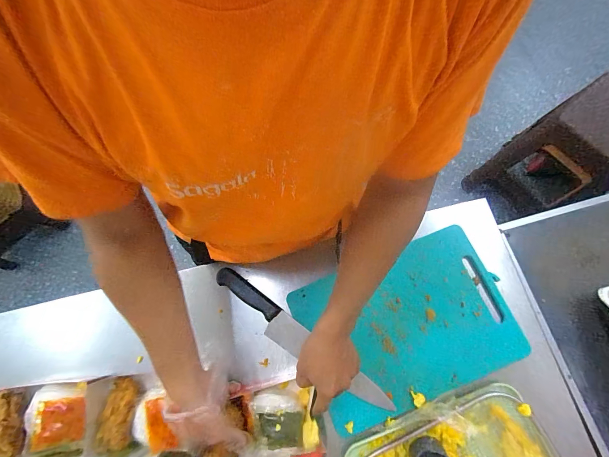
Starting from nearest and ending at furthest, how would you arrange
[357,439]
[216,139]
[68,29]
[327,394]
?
[68,29]
[216,139]
[327,394]
[357,439]

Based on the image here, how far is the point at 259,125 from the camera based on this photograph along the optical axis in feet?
0.723

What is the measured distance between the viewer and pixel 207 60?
0.181 meters

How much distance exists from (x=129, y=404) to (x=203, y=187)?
427mm

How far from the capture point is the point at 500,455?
0.475 metres

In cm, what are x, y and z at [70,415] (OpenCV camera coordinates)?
(-36.9, 29.4, 48.9)

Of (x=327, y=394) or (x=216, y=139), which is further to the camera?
(x=327, y=394)

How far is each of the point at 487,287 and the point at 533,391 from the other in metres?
0.179

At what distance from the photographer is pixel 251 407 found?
473 mm

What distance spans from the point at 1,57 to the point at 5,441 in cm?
56.1

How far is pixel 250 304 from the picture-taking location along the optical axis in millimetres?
554

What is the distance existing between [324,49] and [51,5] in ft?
0.480

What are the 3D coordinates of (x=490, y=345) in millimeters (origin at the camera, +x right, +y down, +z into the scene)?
(310, 196, 520)

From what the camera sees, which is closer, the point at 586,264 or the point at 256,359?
the point at 256,359

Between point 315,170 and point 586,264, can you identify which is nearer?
point 315,170

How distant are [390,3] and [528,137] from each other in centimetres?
119.5

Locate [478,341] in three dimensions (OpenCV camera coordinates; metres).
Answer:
(0.291, 0.190, 0.522)

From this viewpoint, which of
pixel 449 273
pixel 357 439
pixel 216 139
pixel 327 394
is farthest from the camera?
pixel 449 273

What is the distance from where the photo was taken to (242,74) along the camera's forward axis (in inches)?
7.51

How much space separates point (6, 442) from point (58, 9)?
1.957 feet

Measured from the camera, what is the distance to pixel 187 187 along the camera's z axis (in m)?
0.251

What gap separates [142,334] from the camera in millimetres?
384

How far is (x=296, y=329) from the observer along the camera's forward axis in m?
0.549
